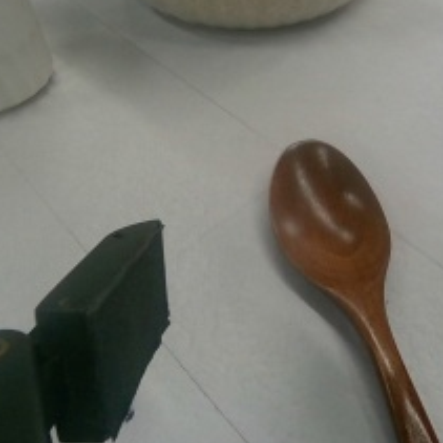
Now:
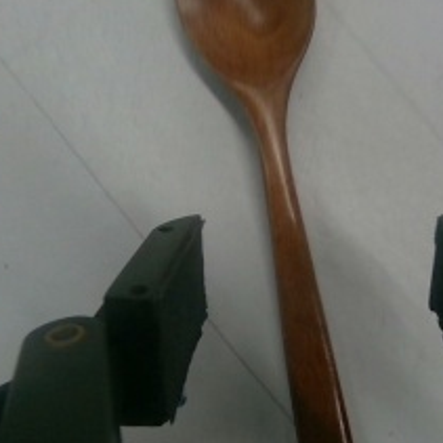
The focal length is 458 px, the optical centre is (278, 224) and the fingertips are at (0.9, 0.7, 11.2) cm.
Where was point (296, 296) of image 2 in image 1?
out of view
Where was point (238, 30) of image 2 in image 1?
[326, 251]
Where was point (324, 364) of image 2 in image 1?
out of view
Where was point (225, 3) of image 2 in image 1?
[314, 231]
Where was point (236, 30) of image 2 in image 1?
[324, 251]
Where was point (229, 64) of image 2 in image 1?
[325, 276]
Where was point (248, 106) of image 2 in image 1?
[345, 309]
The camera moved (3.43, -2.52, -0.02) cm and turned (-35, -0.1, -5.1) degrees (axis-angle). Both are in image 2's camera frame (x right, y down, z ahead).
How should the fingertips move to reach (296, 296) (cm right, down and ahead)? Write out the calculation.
In image 1: out of view, so can't triangulate
Estimated depth ≈ 13.8 cm
Right of the camera = (x - centre x) * depth / focal length = (296 - 278) * 13.8 / 458 = 0.5 cm
Down from the camera = (y - centre y) * depth / focal length = (296 - 224) * 13.8 / 458 = 2.2 cm
From the fingertips = (right, down, depth) - fingertips = (0.5, 2.2, 13.8) - (0.9, 0.7, 11.2) = (-0.4, 1.5, 2.6) cm
Would the fingertips close on that exact spot? no
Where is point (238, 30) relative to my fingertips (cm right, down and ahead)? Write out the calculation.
In image 1: (326, 251)
Lens distortion: small
Corrected for the turn = (326, 251) rotated by (35, 0.1, 5.1) degrees = (346, -52)
Disparity in x = 346 - 238 = 108 px
Pixels from centre = 346 - 278 = 68 px
Depth = (focal length * move right - pixels from centre * move ahead) / disparity = (458 * 3.43 - 68 * (-0.02)) / 108 = (1570.94 - (-1.36)) / 108 = 1572.3 / 108 = 14.6 cm
Right of the camera = (x - centre x) * depth / focal length = (238 - 278) * 14.6 / 458 = -1.3 cm
Down from the camera = (y - centre y) * depth / focal length = (30 - 224) * 14.6 / 458 = -6.2 cm
From the fingertips = (right, down, depth) - fingertips = (-1.3, -6.2, 14.6) - (0.9, 0.7, 11.2) = (-2.2, -6.9, 3.4) cm
Would the fingertips close on that exact spot? no
